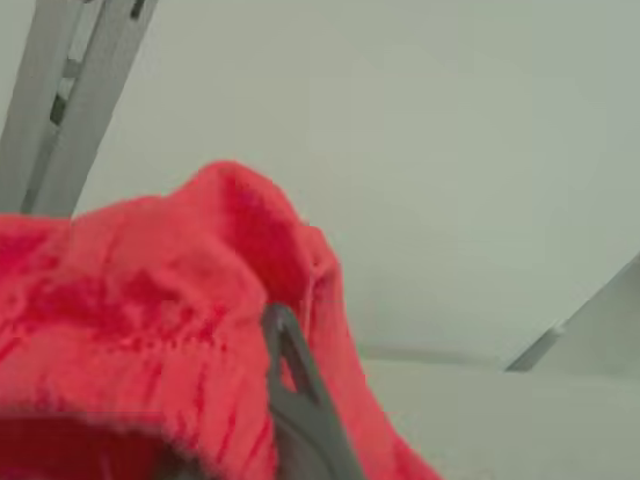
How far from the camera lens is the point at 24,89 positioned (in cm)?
43.9

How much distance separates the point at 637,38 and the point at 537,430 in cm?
49.1

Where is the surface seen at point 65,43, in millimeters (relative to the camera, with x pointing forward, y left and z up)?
(434, 201, 157)

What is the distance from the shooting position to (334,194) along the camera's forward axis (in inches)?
26.22

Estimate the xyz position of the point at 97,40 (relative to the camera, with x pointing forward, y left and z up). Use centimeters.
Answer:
(44.5, 17.9, 16.2)

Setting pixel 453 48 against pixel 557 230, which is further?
pixel 557 230

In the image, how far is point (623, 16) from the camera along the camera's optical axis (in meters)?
0.679

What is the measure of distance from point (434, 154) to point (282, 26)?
0.266m

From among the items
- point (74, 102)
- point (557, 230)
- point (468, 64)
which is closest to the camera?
point (74, 102)

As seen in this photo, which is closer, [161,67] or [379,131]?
[161,67]

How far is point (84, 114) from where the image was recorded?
47.6 centimetres

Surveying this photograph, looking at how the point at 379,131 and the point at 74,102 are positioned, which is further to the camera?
the point at 379,131

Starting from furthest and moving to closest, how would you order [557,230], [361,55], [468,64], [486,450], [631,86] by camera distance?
[557,230]
[631,86]
[468,64]
[361,55]
[486,450]

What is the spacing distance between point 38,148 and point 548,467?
1.583 feet

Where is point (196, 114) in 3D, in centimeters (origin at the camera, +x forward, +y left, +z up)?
(52.3, 11.4, 11.6)

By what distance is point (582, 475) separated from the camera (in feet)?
1.453

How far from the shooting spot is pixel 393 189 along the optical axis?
2.310 ft

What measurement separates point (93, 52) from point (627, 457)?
56.6cm

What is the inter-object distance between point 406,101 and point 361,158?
0.245 feet

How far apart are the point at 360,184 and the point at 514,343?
619 millimetres

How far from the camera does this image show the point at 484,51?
624 mm

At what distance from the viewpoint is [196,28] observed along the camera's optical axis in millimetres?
472

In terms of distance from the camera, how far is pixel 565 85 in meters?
0.712
